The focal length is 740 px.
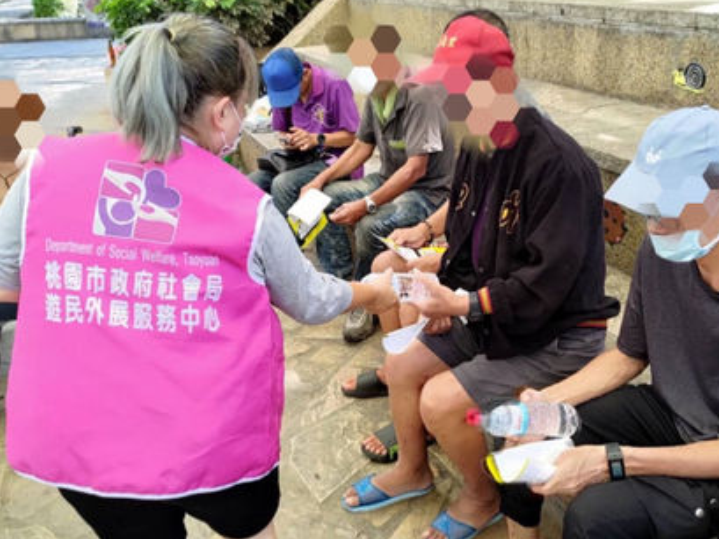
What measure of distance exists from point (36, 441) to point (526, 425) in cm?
125

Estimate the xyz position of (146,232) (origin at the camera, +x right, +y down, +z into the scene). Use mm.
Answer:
(-443, -76, 1582)

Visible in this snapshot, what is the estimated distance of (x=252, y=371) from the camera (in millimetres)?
1675

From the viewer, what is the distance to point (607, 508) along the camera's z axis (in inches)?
67.1

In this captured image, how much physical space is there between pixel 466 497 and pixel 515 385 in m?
0.50

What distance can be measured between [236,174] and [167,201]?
170 mm

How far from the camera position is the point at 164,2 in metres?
7.91

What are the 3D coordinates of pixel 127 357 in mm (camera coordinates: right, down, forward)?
(-492, 188, 1606)

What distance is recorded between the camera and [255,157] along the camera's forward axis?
236 inches

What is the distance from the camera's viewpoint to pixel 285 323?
4.35 m

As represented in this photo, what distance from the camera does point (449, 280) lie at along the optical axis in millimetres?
2620

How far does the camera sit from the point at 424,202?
3.60 metres

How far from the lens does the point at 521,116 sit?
2.24m

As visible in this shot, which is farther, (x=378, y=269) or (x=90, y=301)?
(x=378, y=269)

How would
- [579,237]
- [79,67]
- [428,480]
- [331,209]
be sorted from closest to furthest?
[579,237], [428,480], [331,209], [79,67]

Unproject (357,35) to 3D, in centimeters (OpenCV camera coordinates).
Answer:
(0, -120, 383)

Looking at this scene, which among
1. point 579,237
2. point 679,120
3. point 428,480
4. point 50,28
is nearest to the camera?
point 679,120

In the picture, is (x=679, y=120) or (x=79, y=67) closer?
(x=679, y=120)

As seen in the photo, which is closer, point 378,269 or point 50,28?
point 378,269

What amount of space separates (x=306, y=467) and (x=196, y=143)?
5.70 feet

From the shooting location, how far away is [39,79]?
44.6 ft

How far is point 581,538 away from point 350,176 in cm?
283

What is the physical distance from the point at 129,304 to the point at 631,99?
3.28m
